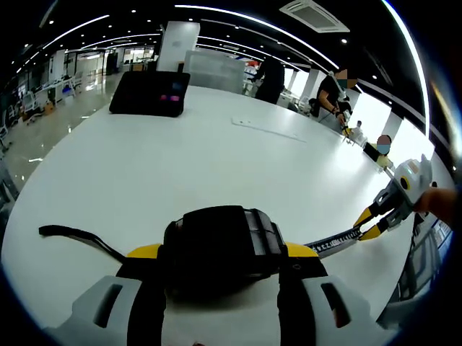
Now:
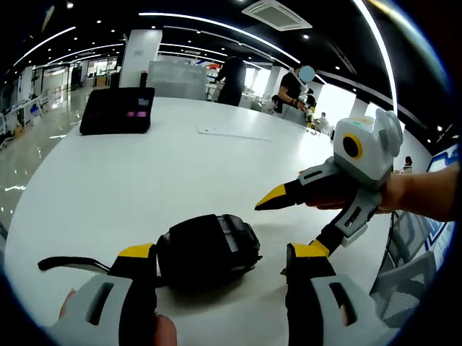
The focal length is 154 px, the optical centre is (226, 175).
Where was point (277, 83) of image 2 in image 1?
[315, 86]
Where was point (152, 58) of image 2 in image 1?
[190, 49]
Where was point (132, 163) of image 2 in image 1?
[158, 144]
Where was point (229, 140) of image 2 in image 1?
[263, 135]
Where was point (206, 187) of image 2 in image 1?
[233, 179]
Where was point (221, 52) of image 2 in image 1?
[259, 50]
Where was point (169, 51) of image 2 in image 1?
[207, 44]
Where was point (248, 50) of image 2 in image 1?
[286, 50]
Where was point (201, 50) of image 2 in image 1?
[240, 45]
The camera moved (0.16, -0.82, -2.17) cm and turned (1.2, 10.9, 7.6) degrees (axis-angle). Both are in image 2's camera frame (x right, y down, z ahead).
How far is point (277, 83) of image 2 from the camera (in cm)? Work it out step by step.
Same point in image 1: (315, 86)
Lens distortion: too large to triangulate
Estimated depth ≈ 509.5 cm
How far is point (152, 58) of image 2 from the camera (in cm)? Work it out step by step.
Same point in image 1: (190, 49)
Lens distortion: too large to triangulate
Estimated depth ≈ 366.9 cm
